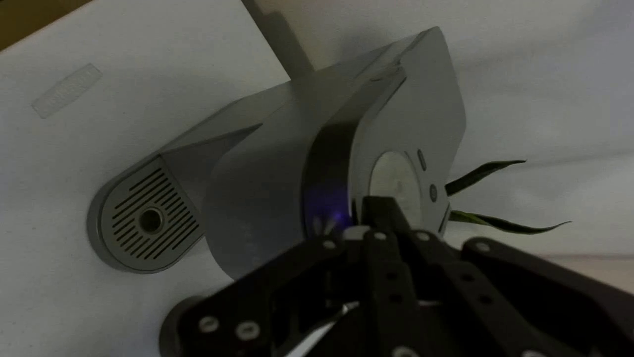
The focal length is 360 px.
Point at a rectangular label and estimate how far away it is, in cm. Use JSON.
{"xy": [67, 91], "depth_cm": 35.4}
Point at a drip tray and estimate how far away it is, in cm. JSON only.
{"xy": [134, 217], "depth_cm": 37.3}
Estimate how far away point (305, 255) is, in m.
0.113
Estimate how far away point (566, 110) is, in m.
0.653
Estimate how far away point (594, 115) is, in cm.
63.9
